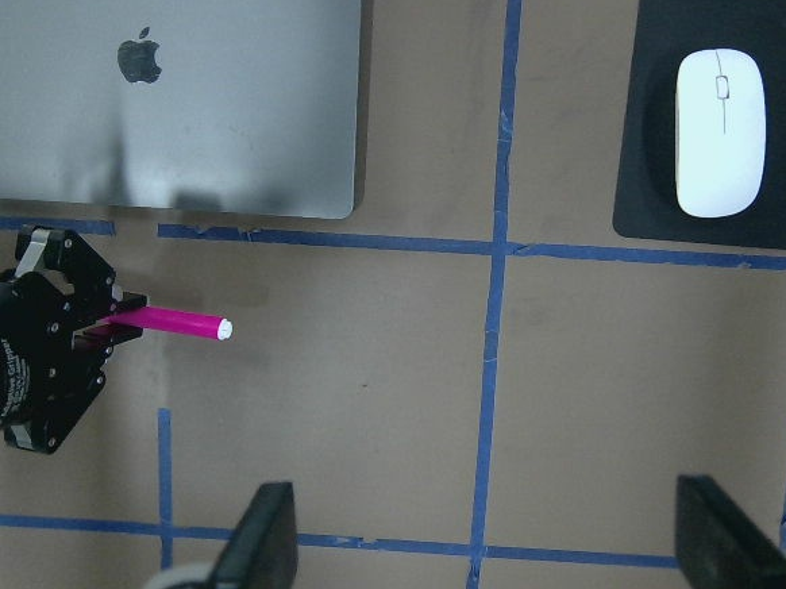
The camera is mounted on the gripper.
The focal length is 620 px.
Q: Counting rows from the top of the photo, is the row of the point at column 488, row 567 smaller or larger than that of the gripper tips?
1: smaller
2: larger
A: 2
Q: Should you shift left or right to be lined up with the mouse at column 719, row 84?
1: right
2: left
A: 1
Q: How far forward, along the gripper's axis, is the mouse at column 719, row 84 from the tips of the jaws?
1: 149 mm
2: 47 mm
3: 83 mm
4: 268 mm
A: 4
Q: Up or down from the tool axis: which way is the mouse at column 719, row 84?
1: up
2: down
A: 1
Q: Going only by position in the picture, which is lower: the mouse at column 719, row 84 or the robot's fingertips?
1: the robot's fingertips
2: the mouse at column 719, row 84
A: 1
